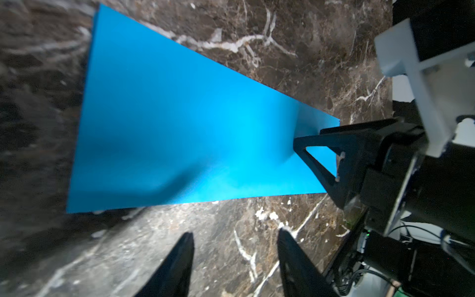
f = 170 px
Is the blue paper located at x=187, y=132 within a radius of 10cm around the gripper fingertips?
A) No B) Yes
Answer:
B
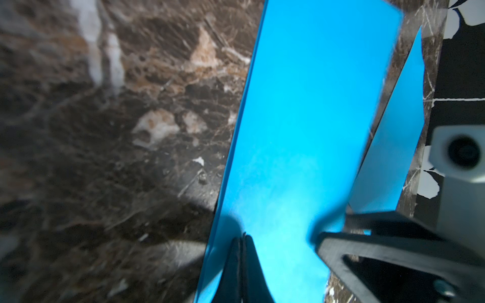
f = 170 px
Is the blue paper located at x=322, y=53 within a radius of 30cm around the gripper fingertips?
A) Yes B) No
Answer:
A
